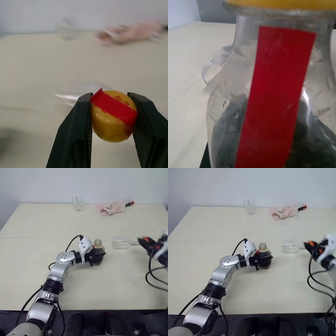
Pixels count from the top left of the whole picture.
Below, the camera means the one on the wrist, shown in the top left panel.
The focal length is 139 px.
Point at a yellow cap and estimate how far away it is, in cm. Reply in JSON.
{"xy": [112, 117], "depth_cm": 7.0}
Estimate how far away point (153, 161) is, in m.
0.06
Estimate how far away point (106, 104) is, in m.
0.08
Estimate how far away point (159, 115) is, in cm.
6.8
